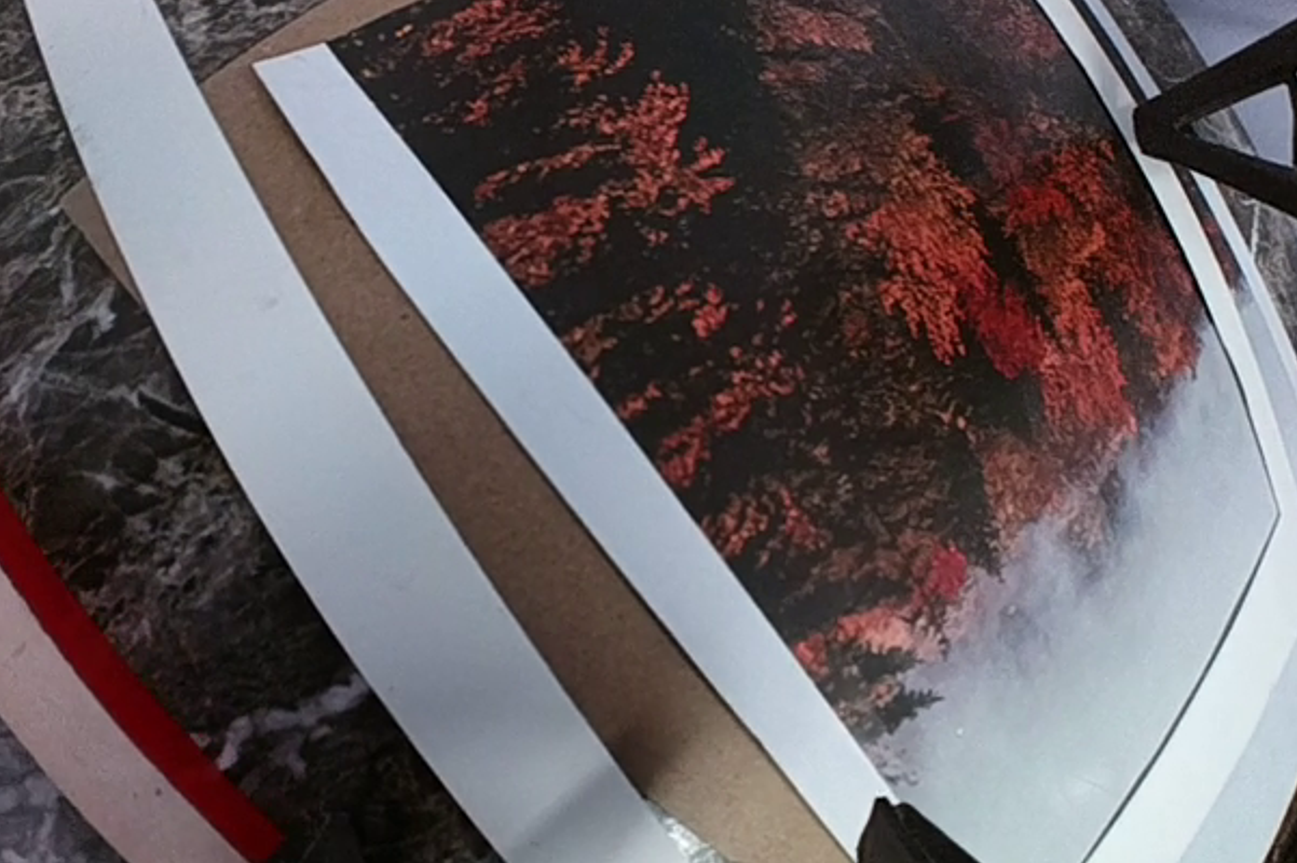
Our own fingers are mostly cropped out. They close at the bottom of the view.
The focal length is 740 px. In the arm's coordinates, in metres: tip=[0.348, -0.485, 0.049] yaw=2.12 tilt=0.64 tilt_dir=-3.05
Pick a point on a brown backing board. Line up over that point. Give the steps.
Brown backing board: pixel (663, 721)
Spot straight below the gripper: (561, 804)
Offset right in the picture ~ 0.019 m
Offset up in the picture ~ 0.013 m
Picture right, in the arm's axes = (cos(yaw), sin(yaw)) = (cos(2.12), sin(2.12)) = (-0.522, 0.853)
Picture up, in the arm's axes = (-sin(yaw), cos(yaw)) = (-0.853, -0.522)
Move = offset right * picture right + offset up * picture up = 0.019 * (-0.522, 0.853) + 0.013 * (-0.853, -0.522) = (-0.021, 0.009) m
New position = tip + move = (0.348, -0.485) + (-0.021, 0.009) = (0.327, -0.476) m
Length of the move = sqrt((-0.021)**2 + 0.009**2) = 0.023 m
Lined up before the move (within 0.02 m)? 0.023 >= 0.02, so no
